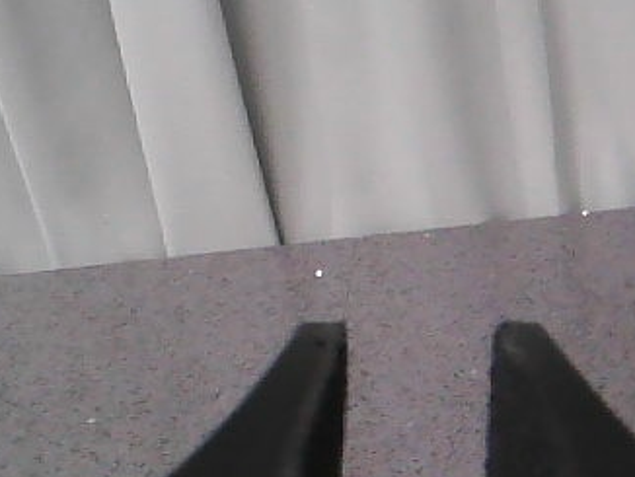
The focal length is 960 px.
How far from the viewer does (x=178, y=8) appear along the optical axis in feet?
2.368

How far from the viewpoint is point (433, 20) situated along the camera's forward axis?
2.353ft

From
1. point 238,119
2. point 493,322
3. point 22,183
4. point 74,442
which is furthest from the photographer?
point 22,183

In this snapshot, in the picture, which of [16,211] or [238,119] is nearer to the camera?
[238,119]

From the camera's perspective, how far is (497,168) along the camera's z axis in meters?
0.762

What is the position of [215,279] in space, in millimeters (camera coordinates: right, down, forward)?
(-83, 33, 821)

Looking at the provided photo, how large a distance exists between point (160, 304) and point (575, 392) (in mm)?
706

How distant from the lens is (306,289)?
798mm

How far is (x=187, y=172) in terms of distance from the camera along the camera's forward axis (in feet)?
2.561

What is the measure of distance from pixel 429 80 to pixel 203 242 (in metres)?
0.228

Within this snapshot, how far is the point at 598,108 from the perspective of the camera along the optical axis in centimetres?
73.8

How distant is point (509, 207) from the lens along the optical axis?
775 mm

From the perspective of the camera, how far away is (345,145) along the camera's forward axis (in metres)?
0.777

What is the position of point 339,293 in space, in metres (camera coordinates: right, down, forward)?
(0.018, 0.043, 0.778)

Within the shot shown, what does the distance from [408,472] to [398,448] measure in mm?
22

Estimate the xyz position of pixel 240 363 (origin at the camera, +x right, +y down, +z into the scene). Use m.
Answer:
(-0.046, 0.076, 0.615)

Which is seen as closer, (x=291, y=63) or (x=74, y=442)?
(x=74, y=442)

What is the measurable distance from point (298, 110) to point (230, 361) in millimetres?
238

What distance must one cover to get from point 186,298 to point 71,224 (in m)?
0.111

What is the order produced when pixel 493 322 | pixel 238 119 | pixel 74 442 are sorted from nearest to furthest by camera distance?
1. pixel 74 442
2. pixel 493 322
3. pixel 238 119

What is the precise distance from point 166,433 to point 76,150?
0.297 meters

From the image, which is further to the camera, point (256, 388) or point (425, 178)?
point (425, 178)

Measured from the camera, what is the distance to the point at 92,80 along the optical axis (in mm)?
771
